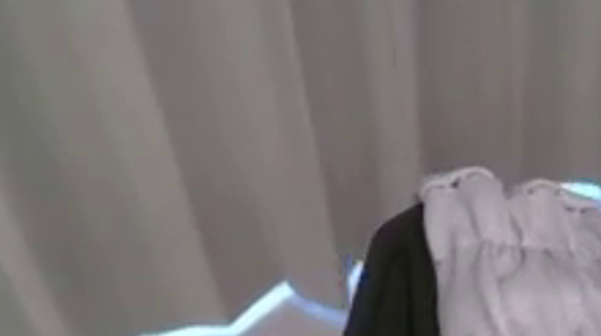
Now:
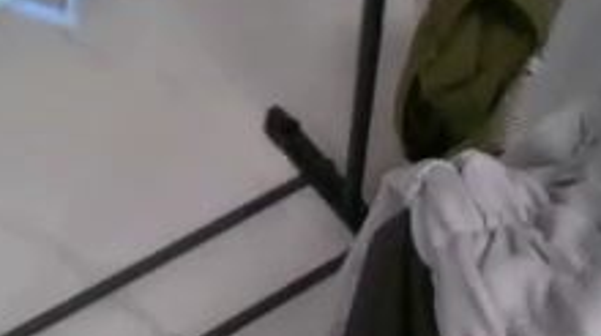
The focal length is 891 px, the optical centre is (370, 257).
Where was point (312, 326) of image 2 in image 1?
out of view
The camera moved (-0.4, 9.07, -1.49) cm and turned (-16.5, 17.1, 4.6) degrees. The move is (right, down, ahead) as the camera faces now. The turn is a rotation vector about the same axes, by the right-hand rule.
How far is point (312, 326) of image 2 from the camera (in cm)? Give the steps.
In image 1: out of view, so can't triangulate
Estimated depth ≈ 119.2 cm
